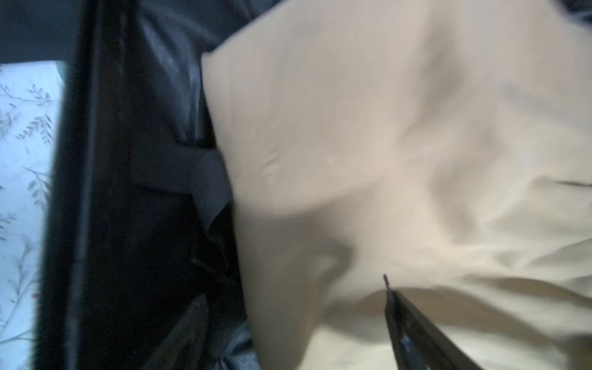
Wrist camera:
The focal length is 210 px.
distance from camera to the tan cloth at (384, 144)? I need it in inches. Approximately 3.9 in.
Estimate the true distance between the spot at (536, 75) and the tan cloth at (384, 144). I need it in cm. My estimate is 6.8 cm.
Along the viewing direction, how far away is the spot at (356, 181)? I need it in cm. It's about 10.3 cm away.
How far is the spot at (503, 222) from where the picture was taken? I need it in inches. 3.9 in.
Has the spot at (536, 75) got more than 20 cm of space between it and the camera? no
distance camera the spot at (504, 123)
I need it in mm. 94 mm.
